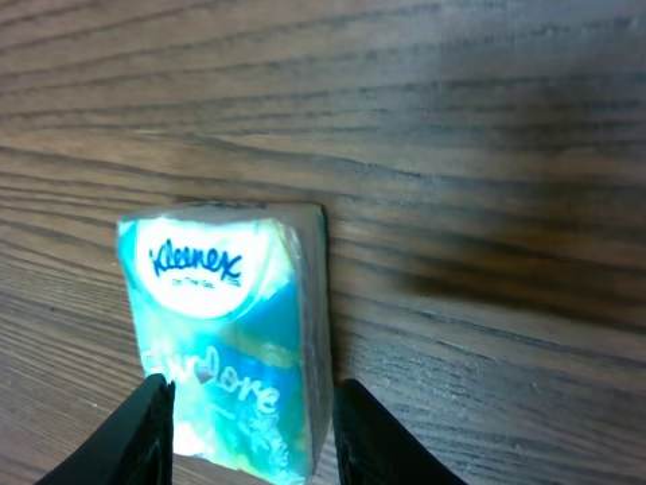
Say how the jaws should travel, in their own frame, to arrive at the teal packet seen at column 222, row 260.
Left by 1.0 centimeters / up by 2.4 centimeters / forward by 1.9 centimeters
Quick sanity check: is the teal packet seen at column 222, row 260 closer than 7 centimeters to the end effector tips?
Yes
